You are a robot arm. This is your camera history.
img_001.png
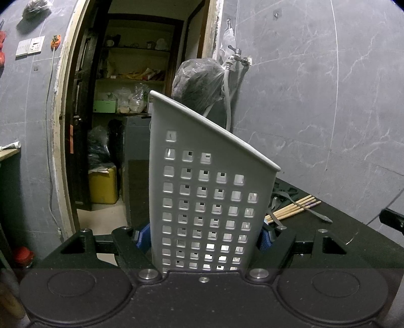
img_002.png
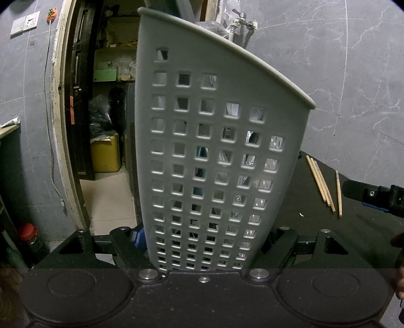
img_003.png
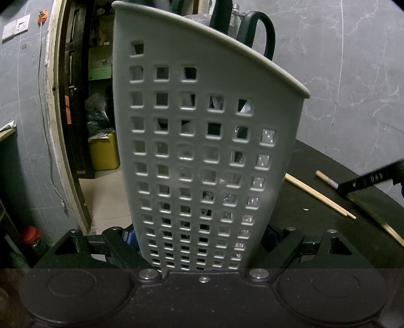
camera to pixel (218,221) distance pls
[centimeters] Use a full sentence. Relative to the camera, pixel (218,221) sits at a depth of 8.8 centimeters.
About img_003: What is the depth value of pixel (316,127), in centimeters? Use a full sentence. Relative to the camera, pixel (316,127) sits at a depth of 45.7 centimeters.
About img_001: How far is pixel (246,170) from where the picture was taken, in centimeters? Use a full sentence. The distance from the camera to pixel (246,170) is 9.1 centimeters.
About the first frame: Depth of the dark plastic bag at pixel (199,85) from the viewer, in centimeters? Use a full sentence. The dark plastic bag at pixel (199,85) is at a depth of 68.4 centimeters.
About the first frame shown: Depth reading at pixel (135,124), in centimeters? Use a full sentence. The distance between the camera and pixel (135,124) comes out to 113.8 centimeters.
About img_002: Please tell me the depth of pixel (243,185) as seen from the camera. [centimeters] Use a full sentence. As far as I can tell, pixel (243,185) is 8.3 centimeters from the camera.
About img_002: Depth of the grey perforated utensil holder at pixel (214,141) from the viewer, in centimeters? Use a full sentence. The distance between the camera and the grey perforated utensil holder at pixel (214,141) comes out to 7.5 centimeters.
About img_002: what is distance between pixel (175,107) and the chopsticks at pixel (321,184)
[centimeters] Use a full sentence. The direct distance between pixel (175,107) and the chopsticks at pixel (321,184) works out to 42.0 centimeters.
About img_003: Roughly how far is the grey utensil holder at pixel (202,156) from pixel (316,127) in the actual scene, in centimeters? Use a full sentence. Pixel (316,127) lies at a distance from the grey utensil holder at pixel (202,156) of about 51.6 centimeters.
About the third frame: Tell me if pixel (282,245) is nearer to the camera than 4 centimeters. No.
